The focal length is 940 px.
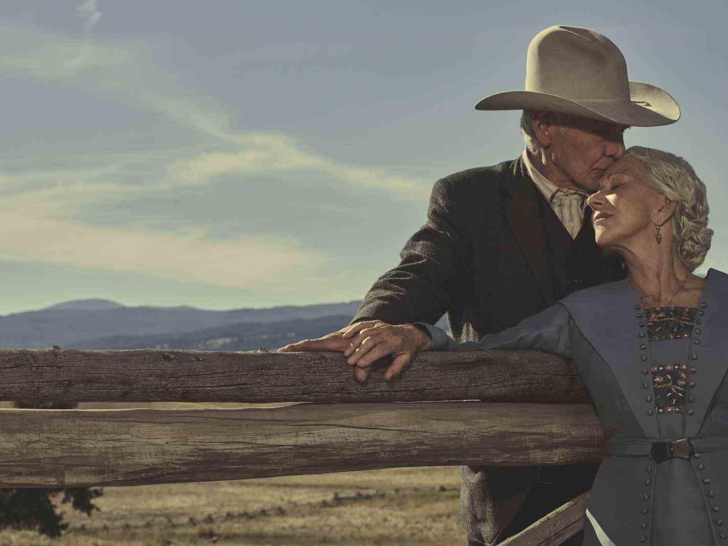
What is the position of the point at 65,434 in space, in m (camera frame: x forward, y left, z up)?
(3.25, 1.03, -0.56)

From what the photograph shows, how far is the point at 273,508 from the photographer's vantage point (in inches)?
1995

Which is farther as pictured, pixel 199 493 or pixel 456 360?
pixel 199 493

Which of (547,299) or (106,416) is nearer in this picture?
(106,416)

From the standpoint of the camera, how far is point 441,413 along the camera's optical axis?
3.71 m

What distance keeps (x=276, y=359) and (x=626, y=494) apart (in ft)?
4.50

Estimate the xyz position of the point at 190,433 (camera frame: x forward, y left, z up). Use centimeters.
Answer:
(338, 62, -57)

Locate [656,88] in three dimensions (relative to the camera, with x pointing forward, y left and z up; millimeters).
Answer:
(4382, -1376, 869)

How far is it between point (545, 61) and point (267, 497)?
55509 millimetres

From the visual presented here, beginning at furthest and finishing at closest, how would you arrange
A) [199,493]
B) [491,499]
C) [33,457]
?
[199,493] > [491,499] > [33,457]

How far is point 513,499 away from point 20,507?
1357 inches

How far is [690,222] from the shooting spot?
349cm

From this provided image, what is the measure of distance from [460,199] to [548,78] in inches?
25.9

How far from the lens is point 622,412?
3.45 metres

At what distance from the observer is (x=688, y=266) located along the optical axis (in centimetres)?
360

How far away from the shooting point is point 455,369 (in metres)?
3.70

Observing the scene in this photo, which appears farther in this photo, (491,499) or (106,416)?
(491,499)

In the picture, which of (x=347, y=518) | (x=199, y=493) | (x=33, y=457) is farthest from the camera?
(x=199, y=493)

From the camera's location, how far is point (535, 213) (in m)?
4.16

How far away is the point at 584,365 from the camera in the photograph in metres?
3.63

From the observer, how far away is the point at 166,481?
3321 mm

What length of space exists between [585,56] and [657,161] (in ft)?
2.77

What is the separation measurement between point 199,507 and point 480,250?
52.7 meters
